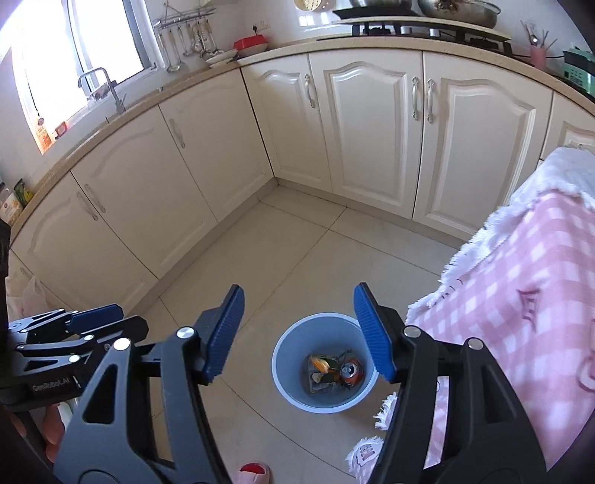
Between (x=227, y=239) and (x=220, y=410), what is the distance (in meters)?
0.821

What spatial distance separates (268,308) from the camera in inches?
33.22

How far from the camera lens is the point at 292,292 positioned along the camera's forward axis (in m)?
0.873

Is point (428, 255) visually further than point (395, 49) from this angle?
Yes

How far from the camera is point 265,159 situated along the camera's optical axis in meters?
1.230

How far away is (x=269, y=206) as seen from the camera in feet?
4.190

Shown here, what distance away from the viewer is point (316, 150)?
38.59 inches

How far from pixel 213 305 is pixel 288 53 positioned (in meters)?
1.055

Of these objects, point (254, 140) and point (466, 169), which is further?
point (254, 140)

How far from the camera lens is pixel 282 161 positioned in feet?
3.878

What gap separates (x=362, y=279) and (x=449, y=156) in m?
0.548

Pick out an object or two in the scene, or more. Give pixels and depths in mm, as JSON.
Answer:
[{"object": "orange peel", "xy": [321, 365], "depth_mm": 592}, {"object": "drink can", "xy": [351, 372], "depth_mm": 545}]

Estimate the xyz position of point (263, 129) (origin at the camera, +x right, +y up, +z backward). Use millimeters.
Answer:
(-184, 517, -1095)

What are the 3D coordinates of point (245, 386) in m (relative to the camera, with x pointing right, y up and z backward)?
(-0.183, -0.533, -0.636)

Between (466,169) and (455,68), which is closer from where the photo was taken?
(455,68)

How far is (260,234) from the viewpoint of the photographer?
113.5 cm

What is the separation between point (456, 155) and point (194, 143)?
3.280 feet

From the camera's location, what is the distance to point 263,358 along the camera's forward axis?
2.304ft
